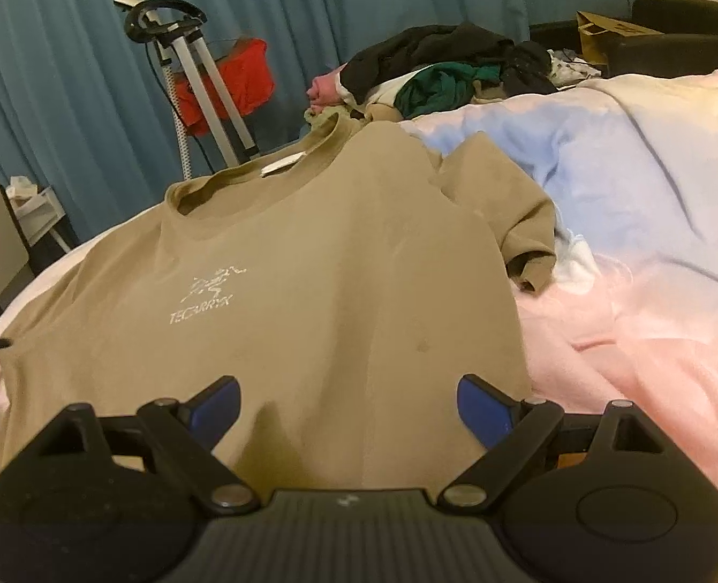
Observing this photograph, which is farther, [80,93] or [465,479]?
[80,93]

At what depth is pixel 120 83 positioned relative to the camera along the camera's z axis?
120.3 centimetres

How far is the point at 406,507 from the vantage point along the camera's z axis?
0.057 meters

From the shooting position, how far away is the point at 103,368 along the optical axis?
0.712ft

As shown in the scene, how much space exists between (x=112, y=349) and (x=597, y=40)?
142.0cm

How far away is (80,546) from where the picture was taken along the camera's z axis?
40 millimetres

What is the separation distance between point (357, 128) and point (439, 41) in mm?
752

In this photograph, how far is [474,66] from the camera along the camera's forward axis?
926 mm

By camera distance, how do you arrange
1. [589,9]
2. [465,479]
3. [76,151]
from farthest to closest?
[76,151] → [589,9] → [465,479]

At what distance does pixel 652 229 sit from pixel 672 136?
15.0 cm

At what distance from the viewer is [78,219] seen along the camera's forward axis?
58.47 inches

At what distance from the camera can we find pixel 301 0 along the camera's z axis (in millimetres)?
1090

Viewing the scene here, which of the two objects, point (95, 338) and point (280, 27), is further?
point (280, 27)

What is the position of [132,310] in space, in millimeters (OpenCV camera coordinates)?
(-167, 14, 261)

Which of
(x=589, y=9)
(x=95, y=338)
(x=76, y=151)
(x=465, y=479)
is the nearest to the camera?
(x=465, y=479)

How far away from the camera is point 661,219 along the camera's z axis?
0.674 ft

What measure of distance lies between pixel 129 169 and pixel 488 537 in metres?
1.744

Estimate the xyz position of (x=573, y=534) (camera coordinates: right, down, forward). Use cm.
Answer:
(3.3, 3.7, 4.6)

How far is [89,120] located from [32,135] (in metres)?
0.348

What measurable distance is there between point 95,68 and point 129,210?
64.5 cm

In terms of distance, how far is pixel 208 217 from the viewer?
0.397m

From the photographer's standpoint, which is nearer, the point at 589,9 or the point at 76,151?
the point at 589,9

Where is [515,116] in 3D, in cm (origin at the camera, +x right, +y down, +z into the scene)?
(16.3, -18.0, 36.1)
